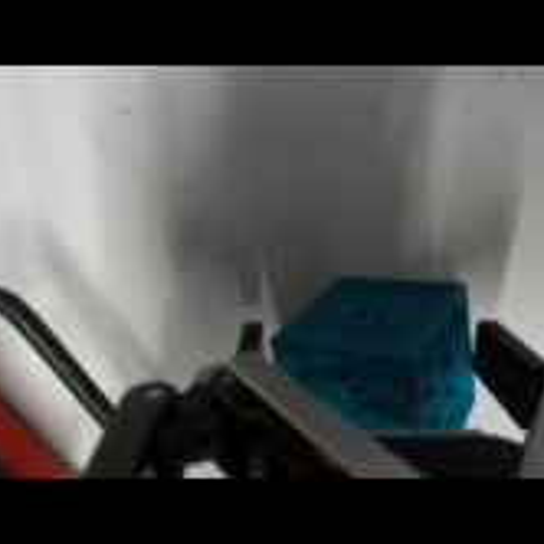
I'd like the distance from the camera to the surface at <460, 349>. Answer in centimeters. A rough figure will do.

14 cm, roughly.

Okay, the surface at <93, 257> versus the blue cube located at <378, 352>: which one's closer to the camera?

Going with the blue cube located at <378, 352>.

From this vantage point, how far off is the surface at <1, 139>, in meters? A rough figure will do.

Roughly 0.16 m from the viewpoint.

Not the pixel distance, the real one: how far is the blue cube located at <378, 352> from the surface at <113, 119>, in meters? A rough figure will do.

roughly 0.13 m

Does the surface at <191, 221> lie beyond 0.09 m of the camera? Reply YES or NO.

YES

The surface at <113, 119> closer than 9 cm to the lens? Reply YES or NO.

NO

